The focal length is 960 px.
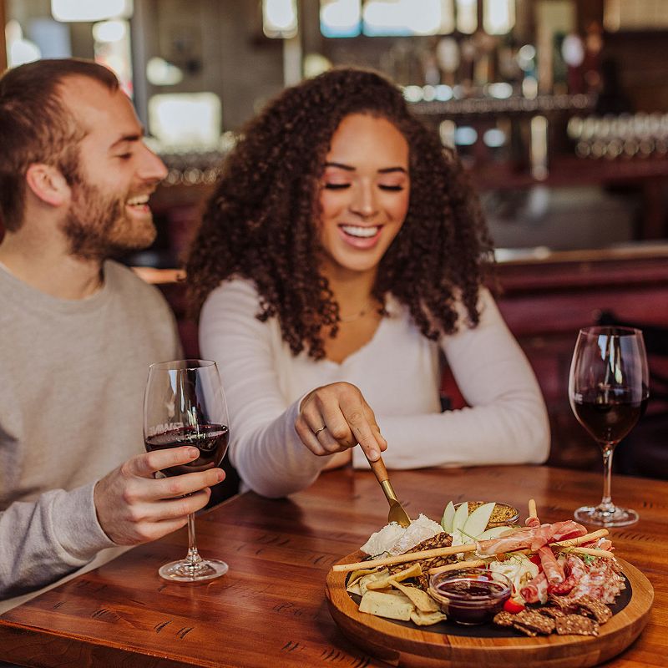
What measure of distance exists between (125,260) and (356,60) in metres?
2.63

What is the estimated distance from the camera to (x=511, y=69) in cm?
572

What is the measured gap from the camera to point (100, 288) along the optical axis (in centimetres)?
188

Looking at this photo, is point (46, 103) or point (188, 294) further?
point (188, 294)

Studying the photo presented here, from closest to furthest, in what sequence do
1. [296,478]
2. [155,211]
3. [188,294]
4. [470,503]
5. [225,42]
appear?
[470,503] < [296,478] < [188,294] < [155,211] < [225,42]

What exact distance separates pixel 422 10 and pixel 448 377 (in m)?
4.02

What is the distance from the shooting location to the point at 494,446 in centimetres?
176

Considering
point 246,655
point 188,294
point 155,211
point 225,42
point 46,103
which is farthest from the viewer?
point 225,42

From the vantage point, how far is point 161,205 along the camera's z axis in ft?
20.0

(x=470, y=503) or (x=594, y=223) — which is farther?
(x=594, y=223)

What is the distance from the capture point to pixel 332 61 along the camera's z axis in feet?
21.7

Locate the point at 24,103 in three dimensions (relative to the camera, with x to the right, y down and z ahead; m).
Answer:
(-0.58, -0.43, 1.80)

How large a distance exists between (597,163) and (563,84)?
0.58m

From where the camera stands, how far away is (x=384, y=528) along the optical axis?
110cm

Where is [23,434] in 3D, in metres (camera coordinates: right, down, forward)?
(-0.54, 0.17, 1.66)

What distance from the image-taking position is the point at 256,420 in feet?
5.57

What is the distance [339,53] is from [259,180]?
473cm

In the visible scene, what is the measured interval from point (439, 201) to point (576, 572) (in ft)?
4.37

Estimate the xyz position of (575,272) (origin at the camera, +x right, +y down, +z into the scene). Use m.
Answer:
(0.85, -0.22, 3.39)

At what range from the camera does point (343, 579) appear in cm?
106

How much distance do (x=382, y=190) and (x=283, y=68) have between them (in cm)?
548

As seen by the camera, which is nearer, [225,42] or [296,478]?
[296,478]

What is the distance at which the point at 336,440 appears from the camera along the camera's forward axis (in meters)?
1.30
